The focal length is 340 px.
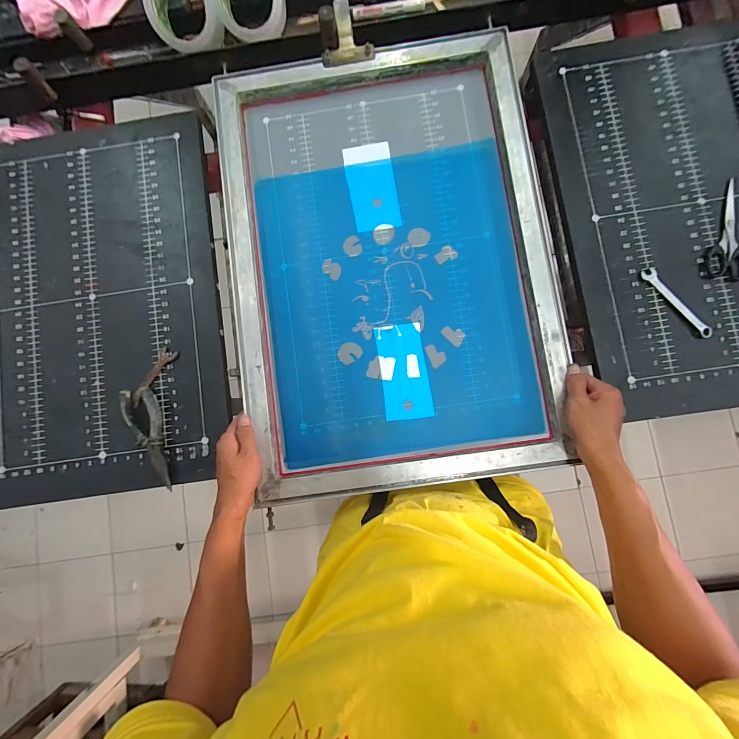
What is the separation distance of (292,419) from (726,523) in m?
1.868

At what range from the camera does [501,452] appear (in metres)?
0.466

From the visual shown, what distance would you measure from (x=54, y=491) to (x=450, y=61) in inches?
36.35

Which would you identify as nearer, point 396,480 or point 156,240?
point 396,480

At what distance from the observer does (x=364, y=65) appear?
21.17 inches

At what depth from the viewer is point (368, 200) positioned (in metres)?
0.533

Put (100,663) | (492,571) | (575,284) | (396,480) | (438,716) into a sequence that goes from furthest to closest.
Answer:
(100,663)
(575,284)
(396,480)
(492,571)
(438,716)

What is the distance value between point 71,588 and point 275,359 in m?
1.761

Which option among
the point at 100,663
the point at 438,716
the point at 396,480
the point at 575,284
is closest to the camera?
the point at 438,716

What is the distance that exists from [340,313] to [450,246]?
0.655ft

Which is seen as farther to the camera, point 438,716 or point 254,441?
point 254,441

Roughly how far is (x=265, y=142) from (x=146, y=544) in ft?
5.266

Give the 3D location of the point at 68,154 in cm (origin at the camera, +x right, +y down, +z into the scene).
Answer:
(-50.6, -36.2, 56.8)

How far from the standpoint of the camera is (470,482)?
0.505 meters

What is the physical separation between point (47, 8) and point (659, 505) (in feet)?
6.863

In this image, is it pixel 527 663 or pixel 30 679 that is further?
pixel 30 679

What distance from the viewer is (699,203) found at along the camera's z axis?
1.721 feet

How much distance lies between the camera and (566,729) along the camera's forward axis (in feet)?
0.539

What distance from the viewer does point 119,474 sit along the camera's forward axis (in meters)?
0.517

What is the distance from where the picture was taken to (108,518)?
1.409 metres

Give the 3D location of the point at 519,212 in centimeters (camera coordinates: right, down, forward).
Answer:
(22.1, -23.3, 49.9)

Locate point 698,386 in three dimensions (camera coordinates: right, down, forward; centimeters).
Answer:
(48.0, 2.5, 49.2)

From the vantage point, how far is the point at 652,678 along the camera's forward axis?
191 mm
